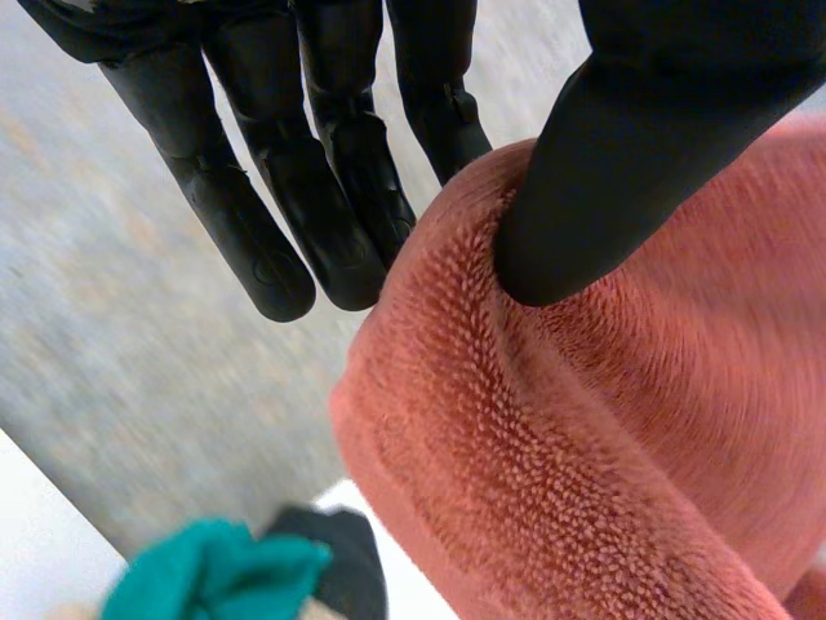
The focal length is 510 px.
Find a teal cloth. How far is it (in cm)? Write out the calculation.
Location: (211, 571)
Edges: (128, 570), (323, 570)
Apparent size = 323 - 128 = 195 px
True size ~ 17.9 cm
Depth = focal length * true size / apparent size = 510 * 17.9 / 195 = 46.8 cm
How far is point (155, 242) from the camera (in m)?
0.627
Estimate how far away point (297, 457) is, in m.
0.716
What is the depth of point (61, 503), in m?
0.622
